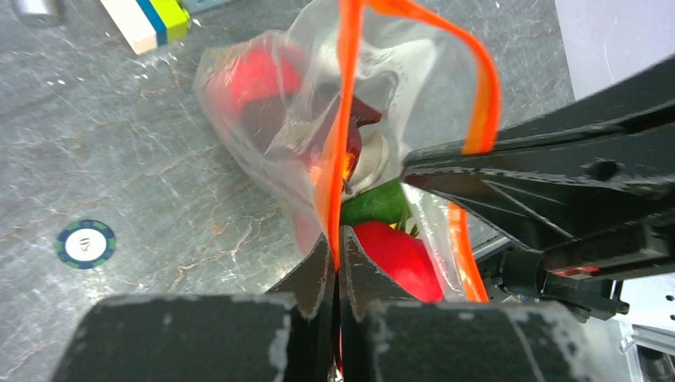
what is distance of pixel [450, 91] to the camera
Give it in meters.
Estimated at 0.467 meters.
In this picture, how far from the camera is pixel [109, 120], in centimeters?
I'd estimate 29.3 centimeters.
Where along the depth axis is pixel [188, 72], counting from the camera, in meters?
0.321 meters.
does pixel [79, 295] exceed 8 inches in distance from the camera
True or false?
true
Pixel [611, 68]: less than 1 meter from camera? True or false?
true
